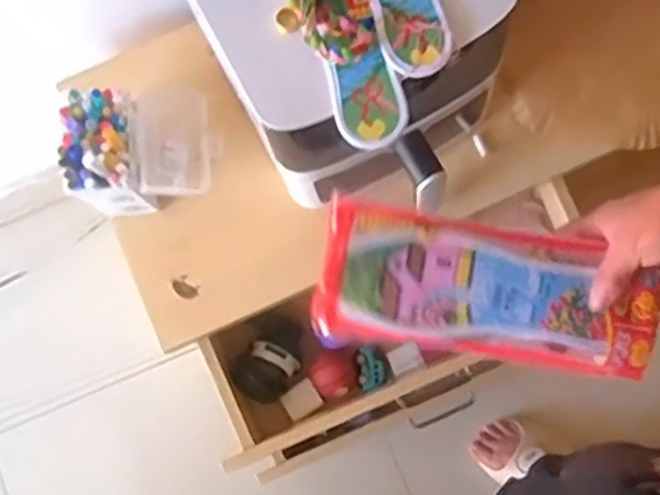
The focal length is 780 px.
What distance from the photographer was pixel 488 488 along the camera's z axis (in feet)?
3.974

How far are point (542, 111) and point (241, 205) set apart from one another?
36.1 centimetres

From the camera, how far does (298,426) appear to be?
996 millimetres

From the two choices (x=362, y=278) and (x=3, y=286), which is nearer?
(x=362, y=278)

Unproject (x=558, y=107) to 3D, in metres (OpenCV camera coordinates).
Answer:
(0.261, -0.160, 0.882)

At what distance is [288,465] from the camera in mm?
1075

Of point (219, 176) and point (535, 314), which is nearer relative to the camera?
point (535, 314)

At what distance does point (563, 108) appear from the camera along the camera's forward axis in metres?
0.882

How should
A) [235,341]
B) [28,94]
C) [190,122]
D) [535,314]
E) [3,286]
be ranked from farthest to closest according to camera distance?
1. [3,286]
2. [28,94]
3. [235,341]
4. [190,122]
5. [535,314]

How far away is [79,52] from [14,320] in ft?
1.567

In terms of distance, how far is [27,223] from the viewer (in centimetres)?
135.7

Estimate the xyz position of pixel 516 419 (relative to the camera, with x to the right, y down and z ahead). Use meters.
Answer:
(0.296, 0.272, 1.218)

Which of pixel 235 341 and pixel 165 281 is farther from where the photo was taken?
pixel 235 341

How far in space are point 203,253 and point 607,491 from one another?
601mm

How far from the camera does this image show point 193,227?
91.1cm

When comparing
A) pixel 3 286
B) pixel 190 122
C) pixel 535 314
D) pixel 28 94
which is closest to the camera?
pixel 535 314

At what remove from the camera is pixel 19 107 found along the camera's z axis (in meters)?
1.243

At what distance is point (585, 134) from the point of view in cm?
87.4

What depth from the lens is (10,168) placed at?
1308 mm

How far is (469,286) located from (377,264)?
65mm

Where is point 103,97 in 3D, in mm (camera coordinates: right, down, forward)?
(-229, -153, 806)

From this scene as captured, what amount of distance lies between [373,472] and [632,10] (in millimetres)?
771

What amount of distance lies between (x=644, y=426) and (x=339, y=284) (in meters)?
0.796
